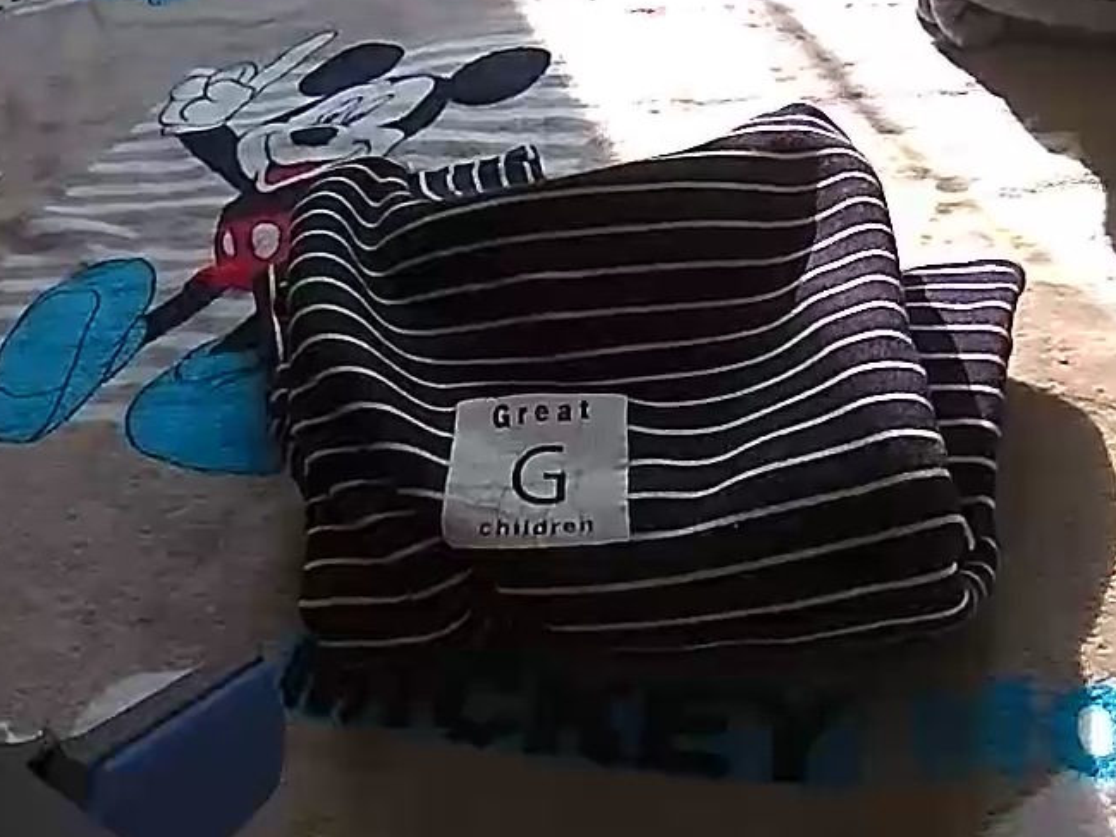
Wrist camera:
Input: Need the striped garment's length.
Output: 217 mm
